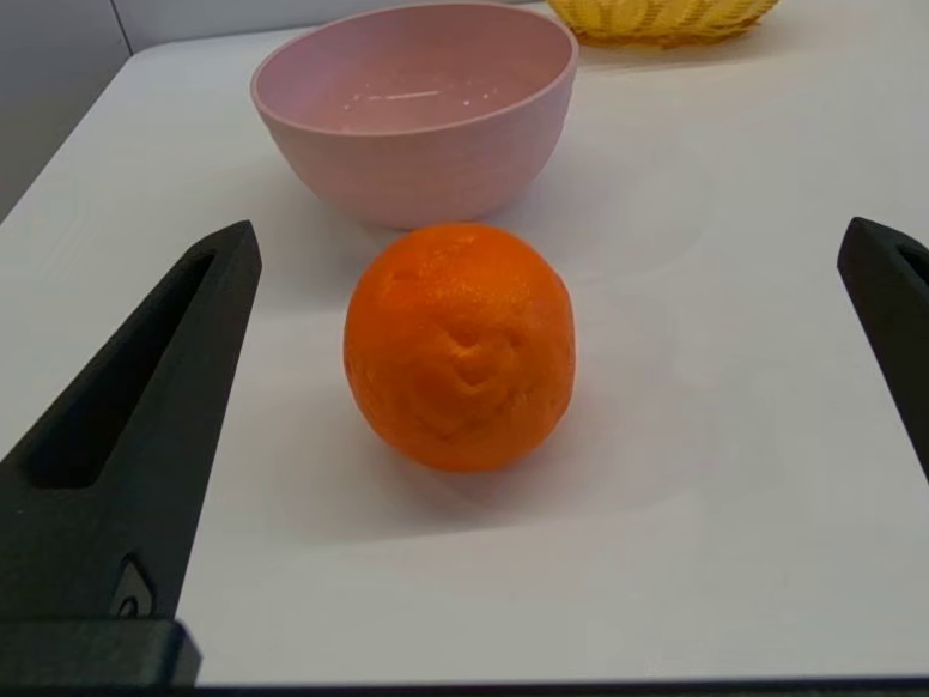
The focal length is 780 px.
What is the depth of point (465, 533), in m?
0.241
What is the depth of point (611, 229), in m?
0.363
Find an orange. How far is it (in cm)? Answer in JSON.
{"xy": [461, 329], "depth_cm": 21.9}
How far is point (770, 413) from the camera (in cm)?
26.8
